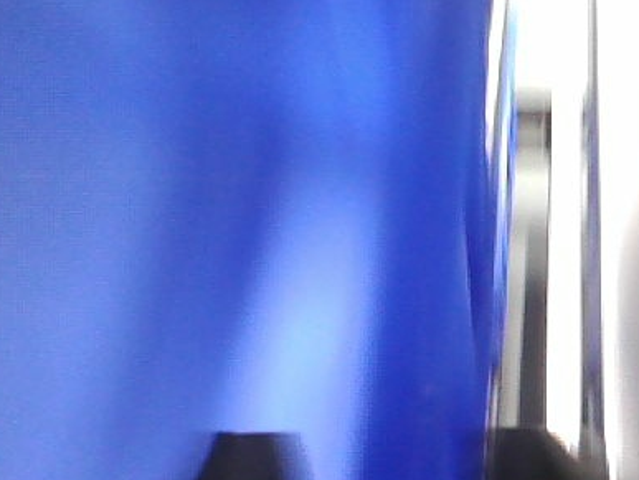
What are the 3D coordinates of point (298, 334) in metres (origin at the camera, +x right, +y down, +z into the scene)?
(-0.008, 0.035, 0.305)

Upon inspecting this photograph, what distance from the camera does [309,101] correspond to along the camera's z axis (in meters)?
0.326

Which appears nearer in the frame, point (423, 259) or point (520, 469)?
point (520, 469)

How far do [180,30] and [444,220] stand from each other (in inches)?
8.23

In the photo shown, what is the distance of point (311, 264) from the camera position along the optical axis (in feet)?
1.046

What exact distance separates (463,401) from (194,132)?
21.5 centimetres

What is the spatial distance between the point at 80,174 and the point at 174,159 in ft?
0.133

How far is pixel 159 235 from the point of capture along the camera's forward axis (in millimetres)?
332

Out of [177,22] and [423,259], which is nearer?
[423,259]

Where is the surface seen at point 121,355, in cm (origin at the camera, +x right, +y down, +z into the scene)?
(-7.3, 4.3, 30.8)

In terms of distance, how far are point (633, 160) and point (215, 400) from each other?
0.193 meters

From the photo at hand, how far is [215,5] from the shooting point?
310 mm

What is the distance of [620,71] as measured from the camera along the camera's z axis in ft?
1.204

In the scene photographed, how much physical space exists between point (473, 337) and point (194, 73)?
193 mm

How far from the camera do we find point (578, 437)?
26.6cm

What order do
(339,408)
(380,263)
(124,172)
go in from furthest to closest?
(124,172) > (339,408) > (380,263)

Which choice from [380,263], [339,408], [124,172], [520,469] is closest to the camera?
[520,469]

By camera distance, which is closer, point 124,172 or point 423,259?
point 423,259

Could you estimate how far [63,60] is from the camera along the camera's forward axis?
0.340 meters

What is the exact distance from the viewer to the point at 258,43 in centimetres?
31.3

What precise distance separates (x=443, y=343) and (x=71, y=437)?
18.7 centimetres

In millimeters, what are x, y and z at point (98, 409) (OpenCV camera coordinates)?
(-79, 61, 297)

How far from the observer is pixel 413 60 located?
0.162 meters
